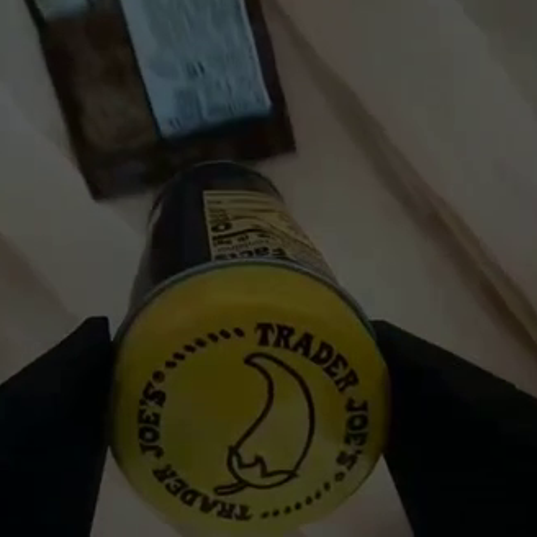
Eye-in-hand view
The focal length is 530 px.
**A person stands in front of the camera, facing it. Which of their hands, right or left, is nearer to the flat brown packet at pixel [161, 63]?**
right

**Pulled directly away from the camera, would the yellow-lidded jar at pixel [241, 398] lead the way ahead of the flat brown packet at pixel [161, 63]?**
no

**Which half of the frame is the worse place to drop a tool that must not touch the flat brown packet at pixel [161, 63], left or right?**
left

